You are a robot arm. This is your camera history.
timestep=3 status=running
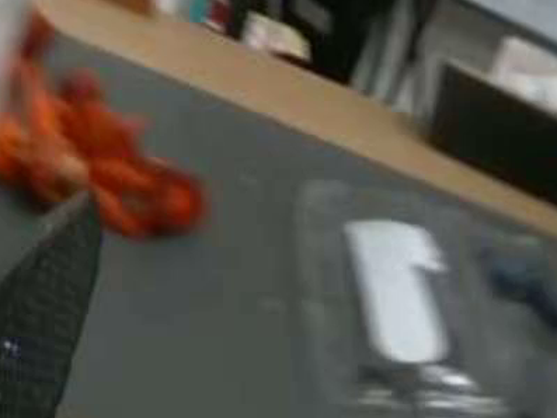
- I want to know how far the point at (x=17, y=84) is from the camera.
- 42 centimetres
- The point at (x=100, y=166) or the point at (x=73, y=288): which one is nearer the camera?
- The point at (x=73, y=288)
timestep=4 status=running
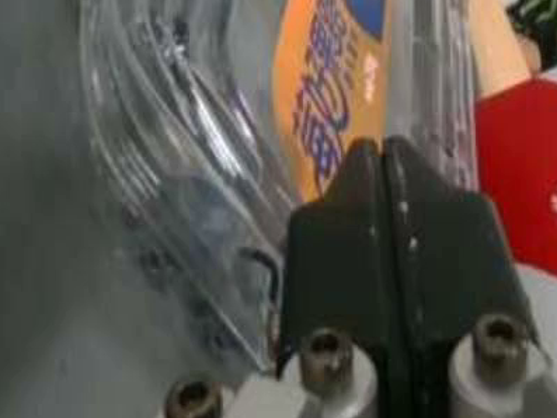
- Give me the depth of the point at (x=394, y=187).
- 13 centimetres
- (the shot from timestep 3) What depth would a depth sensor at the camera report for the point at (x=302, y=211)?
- 46 centimetres
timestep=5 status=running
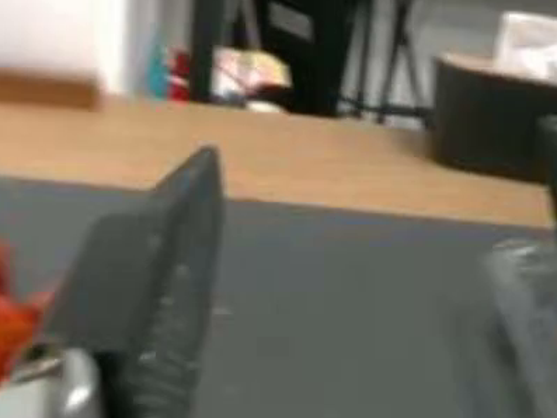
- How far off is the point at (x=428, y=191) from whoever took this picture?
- 59 centimetres
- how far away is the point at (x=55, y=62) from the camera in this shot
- 65 centimetres
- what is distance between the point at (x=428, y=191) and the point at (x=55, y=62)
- 36 centimetres
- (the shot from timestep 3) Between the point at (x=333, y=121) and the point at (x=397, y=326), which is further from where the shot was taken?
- The point at (x=333, y=121)
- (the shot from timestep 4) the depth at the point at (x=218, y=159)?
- 14 centimetres
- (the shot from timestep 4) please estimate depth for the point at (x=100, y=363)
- 12 centimetres
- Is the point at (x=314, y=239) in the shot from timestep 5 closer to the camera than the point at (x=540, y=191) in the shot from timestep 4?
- Nope
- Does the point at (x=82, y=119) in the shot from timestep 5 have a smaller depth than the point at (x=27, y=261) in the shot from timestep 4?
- Nope
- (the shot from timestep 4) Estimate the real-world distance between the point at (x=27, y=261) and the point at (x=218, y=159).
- 4 centimetres
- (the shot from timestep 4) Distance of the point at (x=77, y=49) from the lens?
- 13 centimetres
